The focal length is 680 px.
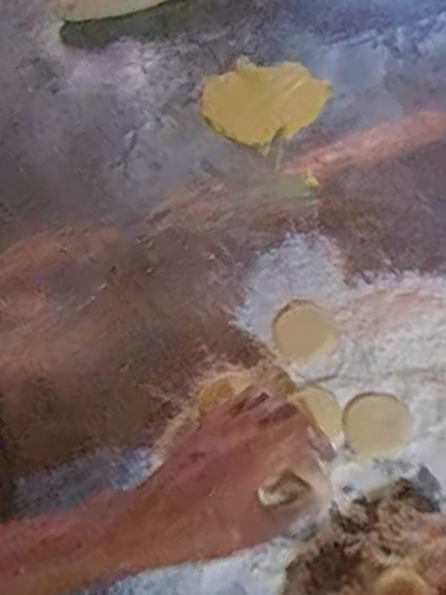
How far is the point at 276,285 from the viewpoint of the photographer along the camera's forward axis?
0.60m

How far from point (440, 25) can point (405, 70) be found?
7.4 centimetres

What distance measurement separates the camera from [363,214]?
0.62 m

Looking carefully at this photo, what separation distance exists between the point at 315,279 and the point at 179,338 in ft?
0.42

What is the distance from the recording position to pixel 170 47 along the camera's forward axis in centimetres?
73.0

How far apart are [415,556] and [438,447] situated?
78 millimetres

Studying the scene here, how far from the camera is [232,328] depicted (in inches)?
23.19

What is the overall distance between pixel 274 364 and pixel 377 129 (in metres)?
0.26

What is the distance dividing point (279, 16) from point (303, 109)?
0.14 metres

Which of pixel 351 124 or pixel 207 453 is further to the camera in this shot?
pixel 351 124

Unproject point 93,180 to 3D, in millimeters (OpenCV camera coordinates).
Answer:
(-122, -113, 647)

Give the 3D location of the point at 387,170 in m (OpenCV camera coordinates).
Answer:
(0.159, -0.122, 0.633)

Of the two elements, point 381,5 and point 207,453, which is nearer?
point 207,453

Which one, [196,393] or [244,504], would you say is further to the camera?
[196,393]

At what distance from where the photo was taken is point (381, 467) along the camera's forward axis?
53.4 centimetres

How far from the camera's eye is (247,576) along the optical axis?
1.697 ft

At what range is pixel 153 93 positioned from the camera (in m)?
0.70

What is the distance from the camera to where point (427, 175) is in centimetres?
63.0

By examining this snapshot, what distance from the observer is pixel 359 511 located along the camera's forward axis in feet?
1.71

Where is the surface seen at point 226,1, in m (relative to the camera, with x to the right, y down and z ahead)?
(0.002, -0.341, 0.744)

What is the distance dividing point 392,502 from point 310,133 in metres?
0.34

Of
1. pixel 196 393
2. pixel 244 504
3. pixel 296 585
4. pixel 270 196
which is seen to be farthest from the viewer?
pixel 270 196

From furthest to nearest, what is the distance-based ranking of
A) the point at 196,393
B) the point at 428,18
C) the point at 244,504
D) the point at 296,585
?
the point at 428,18 > the point at 196,393 > the point at 296,585 > the point at 244,504
